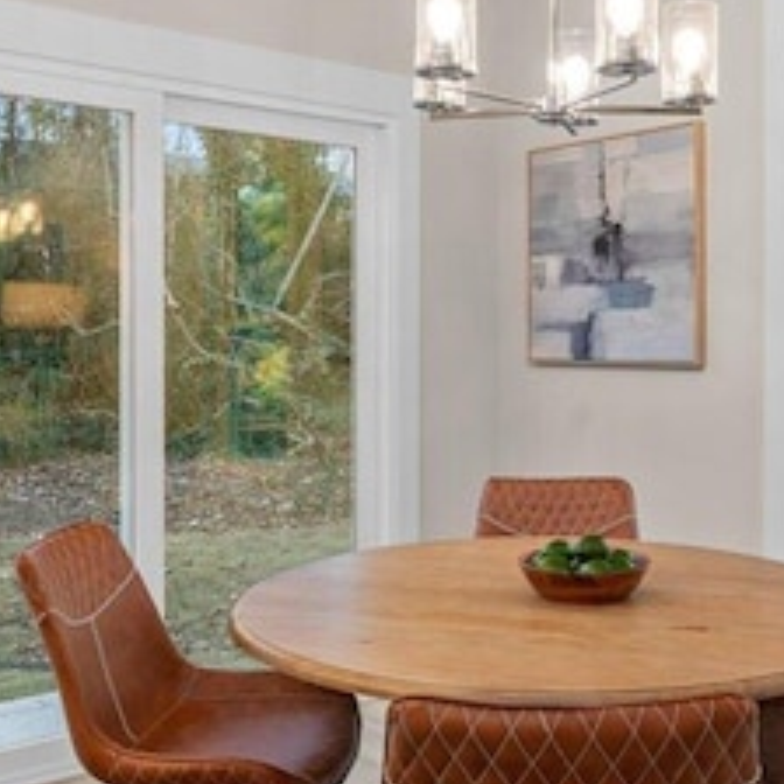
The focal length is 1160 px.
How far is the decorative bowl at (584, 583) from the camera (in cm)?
216.2
